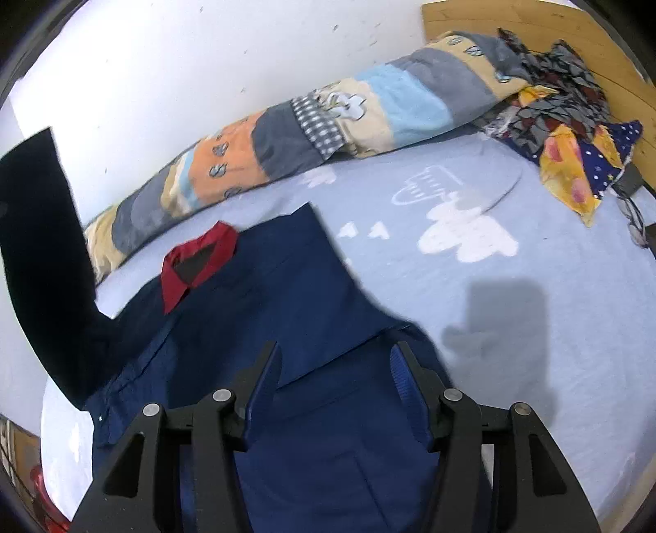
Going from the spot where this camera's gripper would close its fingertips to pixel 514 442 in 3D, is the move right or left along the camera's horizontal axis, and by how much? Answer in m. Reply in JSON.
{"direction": "right", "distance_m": 0.052}

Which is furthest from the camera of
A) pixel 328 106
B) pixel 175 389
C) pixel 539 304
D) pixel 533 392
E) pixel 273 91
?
pixel 273 91

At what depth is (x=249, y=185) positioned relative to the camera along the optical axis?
0.49m

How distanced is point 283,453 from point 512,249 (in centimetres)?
32.0

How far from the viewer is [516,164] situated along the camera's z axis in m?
0.33

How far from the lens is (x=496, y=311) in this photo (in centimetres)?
20.8

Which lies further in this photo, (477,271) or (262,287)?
(262,287)

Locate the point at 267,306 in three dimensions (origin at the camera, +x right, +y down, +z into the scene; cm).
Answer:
(-7.6, 3.1, 28.5)

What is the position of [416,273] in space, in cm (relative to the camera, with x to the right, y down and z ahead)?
(9.0, -0.7, 26.4)

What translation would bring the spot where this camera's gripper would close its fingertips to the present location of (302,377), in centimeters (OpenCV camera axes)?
(-2.9, 5.4, 9.3)

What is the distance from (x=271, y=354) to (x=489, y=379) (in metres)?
0.18

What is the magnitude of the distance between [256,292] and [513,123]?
0.55 metres

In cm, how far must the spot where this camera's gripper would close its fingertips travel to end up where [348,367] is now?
9.8

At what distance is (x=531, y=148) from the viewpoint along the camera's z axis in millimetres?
305

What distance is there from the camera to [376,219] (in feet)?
1.11

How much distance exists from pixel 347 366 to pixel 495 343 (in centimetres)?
13.9

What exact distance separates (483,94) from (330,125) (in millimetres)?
322

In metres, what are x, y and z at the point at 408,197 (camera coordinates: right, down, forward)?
(0.111, -0.121, 0.347)

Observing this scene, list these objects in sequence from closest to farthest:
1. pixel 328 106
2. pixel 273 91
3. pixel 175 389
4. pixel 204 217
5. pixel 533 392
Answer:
pixel 533 392 → pixel 175 389 → pixel 328 106 → pixel 204 217 → pixel 273 91

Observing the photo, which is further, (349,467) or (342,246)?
(342,246)

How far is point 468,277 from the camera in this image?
24.0 cm

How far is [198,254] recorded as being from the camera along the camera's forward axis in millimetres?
400

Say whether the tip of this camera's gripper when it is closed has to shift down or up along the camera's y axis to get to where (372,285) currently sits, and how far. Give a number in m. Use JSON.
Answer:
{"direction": "up", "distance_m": 0.031}

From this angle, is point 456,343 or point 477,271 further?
point 477,271

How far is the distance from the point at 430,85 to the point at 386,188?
278 millimetres

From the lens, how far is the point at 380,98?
41.2 centimetres

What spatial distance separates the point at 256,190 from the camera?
1.665 ft
